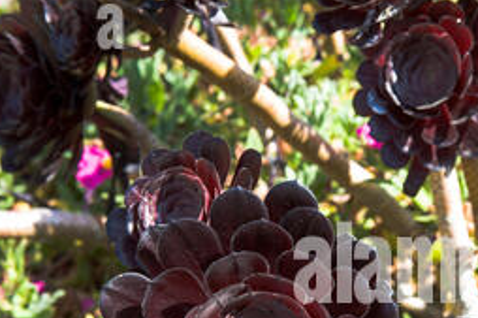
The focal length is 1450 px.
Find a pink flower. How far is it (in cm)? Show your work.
Position in the image: (95, 168)
Endpoints: (87, 200), (100, 147)
Size in the image = √((100 - 87)² + (200 - 147)²) = 55 px
Physical size ≈ 3.8 cm
Depth = focal length · physical size / size in the image = 1450 · 3.8 / 55 = 100.2 cm
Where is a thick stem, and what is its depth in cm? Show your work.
Position in the image: (290, 128)
Endpoints: (177, 36), (420, 232)
Size in the image = √((420 - 177)² + (232 - 36)²) = 312 px
Physical size ≈ 17.0 cm
Depth = focal length · physical size / size in the image = 1450 · 17.0 / 312 = 79.0 cm
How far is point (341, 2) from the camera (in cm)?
69.6
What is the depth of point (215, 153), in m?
0.66
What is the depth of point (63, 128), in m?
0.76
